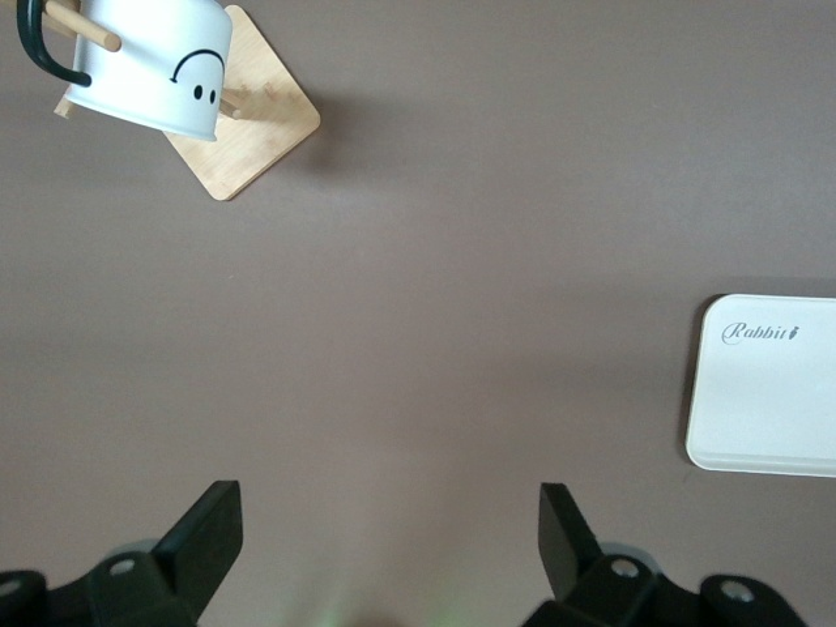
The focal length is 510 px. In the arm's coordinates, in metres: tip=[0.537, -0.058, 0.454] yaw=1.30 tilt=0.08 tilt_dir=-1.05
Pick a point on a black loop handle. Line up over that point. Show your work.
Black loop handle: at (39, 55)
Where the gripper would land: (435, 315)
Offset right in the image ≈ -0.219 m
Offset up in the image ≈ 0.199 m
Image right, in the arm's axes = (cos(yaw), sin(yaw)) = (cos(1.30), sin(1.30)) = (0.267, 0.964)
Image up, in the arm's axes = (-sin(yaw), cos(yaw)) = (-0.964, 0.267)
Move = offset right × image right + offset up × image up = -0.219 × (0.267, 0.964) + 0.199 × (-0.964, 0.267) = (-0.250, -0.158) m
Goal = tip + move = (0.537, -0.058) + (-0.250, -0.158) = (0.287, -0.216) m
Distance to move = √((-0.250)² + (-0.158)²) = 0.296 m
Lined up before moving (within 0.02 m)? 0.296 ≥ 0.02, so no
